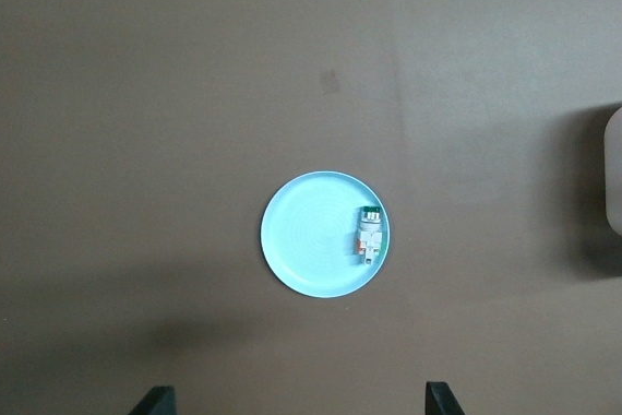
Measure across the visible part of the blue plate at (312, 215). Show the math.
Real size ≈ 18.6 cm
Edges: (325, 170), (325, 297)
Size in pixels = 297 - 170 = 127 px
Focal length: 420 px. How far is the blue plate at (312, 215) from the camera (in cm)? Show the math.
Distance from the camera = focal length × real size / size in pixels = 420 × 18.6 / 127 = 61.5 cm
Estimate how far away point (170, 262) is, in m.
0.63
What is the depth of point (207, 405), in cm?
66.8
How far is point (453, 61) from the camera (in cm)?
58.7
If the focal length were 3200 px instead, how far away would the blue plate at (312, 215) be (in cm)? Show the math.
Distance from the camera = focal length × real size / size in pixels = 3200 × 18.6 / 127 = 468.7 cm
